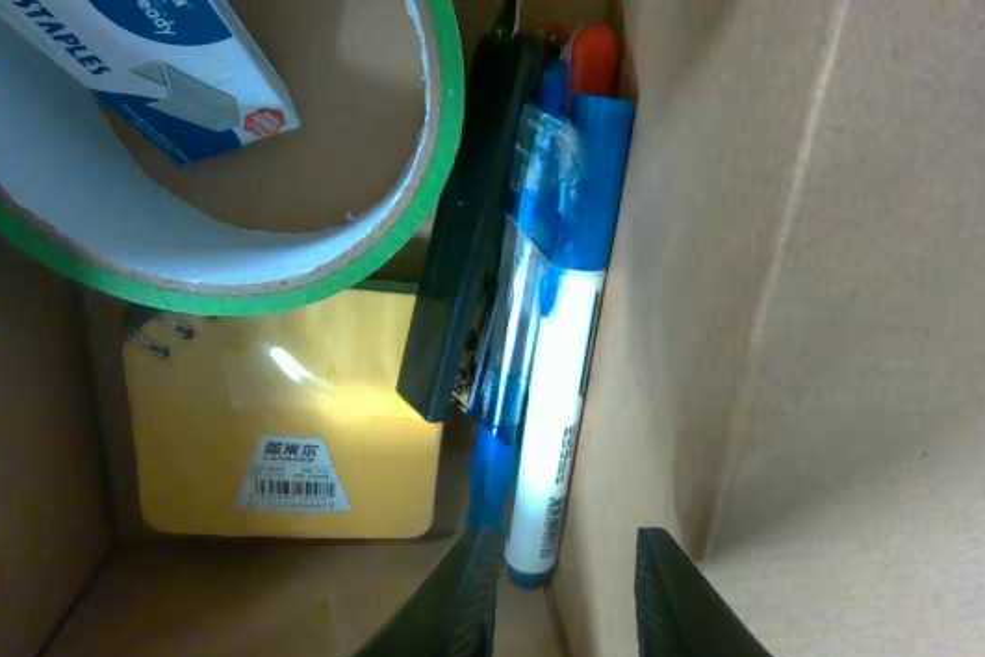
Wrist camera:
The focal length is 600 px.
Input: How far sideways, vertically and forward or back is the blue pen at (603, 114) from the tool tip?
A. right 1 cm / down 6 cm / forward 7 cm B. right 1 cm / up 6 cm / forward 7 cm
Output: B
Input: Would the hand remain short of the tape roll at (73, 201) following a 2.1 cm forward move along its axis?
A. Yes B. No
Output: A
Input: What left-right and up-down translation of the end effector aligns it with the tape roll at (73, 201), leaving depth alone?
A. left 9 cm / up 5 cm B. left 9 cm / down 5 cm C. right 9 cm / up 5 cm D. right 9 cm / down 5 cm
Output: A
